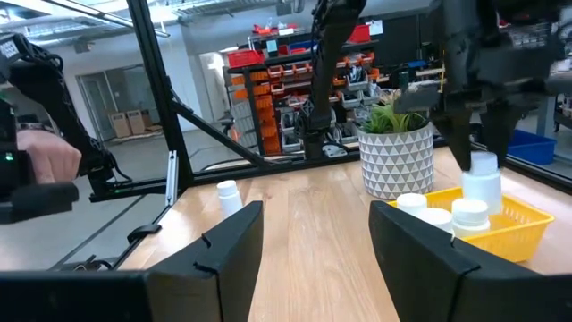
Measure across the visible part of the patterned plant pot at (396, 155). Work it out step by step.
Physical size ≈ 12.6 cm
Opposite edges: (362, 165), (433, 159)
Size in the image = √((433 − 362)² + (165 − 159)²) = 71 px
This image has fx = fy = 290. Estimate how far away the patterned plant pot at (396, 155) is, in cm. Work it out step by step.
Depth = focal length × physical size ÷ size in the image = 290 × 12.6 ÷ 71 = 51.5 cm
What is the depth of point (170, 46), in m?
4.823
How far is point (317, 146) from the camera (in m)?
0.778
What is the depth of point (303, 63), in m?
2.320
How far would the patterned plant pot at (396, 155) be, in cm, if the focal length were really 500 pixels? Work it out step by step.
Depth = focal length × physical size ÷ size in the image = 500 × 12.6 ÷ 71 = 88.7 cm
